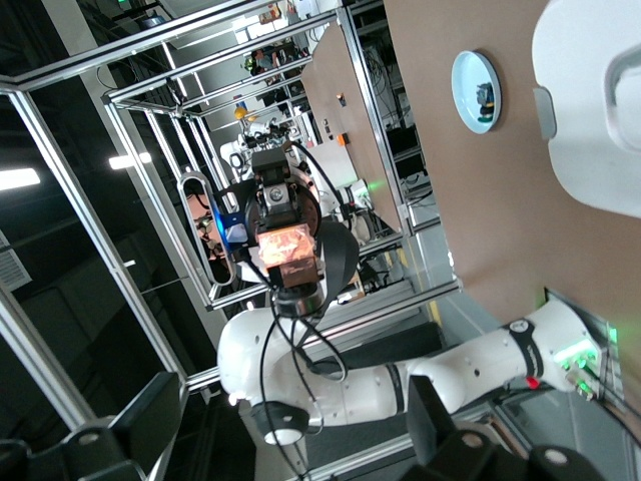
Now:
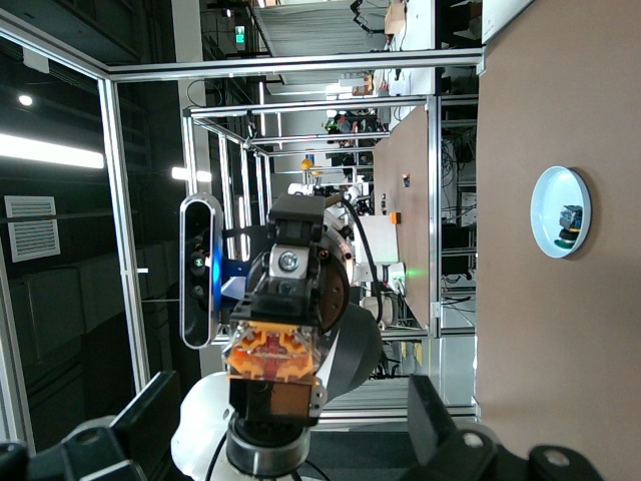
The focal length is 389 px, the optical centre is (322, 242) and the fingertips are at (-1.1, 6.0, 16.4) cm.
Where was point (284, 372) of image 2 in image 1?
[296, 254]
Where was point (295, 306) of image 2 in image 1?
[291, 216]
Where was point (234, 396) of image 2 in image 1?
[274, 278]
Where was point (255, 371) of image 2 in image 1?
[281, 259]
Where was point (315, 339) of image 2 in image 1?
[308, 232]
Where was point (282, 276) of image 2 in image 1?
[275, 204]
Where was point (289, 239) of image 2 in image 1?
[271, 181]
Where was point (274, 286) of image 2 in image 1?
[273, 211]
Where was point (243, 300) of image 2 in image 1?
[260, 227]
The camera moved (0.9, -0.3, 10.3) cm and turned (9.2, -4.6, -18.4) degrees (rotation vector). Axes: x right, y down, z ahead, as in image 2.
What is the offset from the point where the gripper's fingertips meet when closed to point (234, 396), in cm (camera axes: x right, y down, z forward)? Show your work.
In image 1: (274, 278)
Lens distortion: small
Corrected for the turn = (274, 278) rotated by (-9.2, 4.6, 18.4) degrees = (285, 328)
Shift in y = 328 - 396 = -68 px
Pixels from centre = 328 - 242 = 86 px
Depth = (focal length * move down - pixels from centre * move ahead) / shift = (389 * (-0.3) - 86 * 10.3) / (-68) = (-116.7 - 885.8) / (-68) = -1002.5 / (-68) = 14.7 cm
Right of the camera = (x - centre x) * depth / focal length = (234 - 322) * 14.7 / 389 = -3.3 cm
Down from the camera = (y - centre y) * depth / focal length = (396 - 242) * 14.7 / 389 = 5.8 cm
Offset = (right, down, depth) - fingertips = (-3.3, 5.8, 14.7) - (-1.1, 6.0, 16.4) = (-2.2, -0.2, -1.7) cm
Between the fingers? maybe
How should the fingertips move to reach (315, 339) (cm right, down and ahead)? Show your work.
In image 1: (308, 232)
Lens distortion: small
Corrected for the turn = (308, 232) rotated by (-9.2, 4.6, 18.4) degrees = (333, 295)
Shift in y = 295 - 339 = -44 px
Pixels from centre = 295 - 242 = 53 px
Depth = (focal length * move down - pixels from centre * move ahead) / shift = (389 * (-0.3) - 53 * 10.3) / (-44) = (-116.7 - 545.9) / (-44) = -662.6 / (-44) = 15.1 cm
Right of the camera = (x - centre x) * depth / focal length = (315 - 322) * 15.1 / 389 = -0.3 cm
Down from the camera = (y - centre y) * depth / focal length = (339 - 242) * 15.1 / 389 = 3.8 cm
Offset = (right, down, depth) - fingertips = (-0.3, 3.8, 15.1) - (-1.1, 6.0, 16.4) = (0.8, -2.2, -1.3) cm
Between the fingers? no
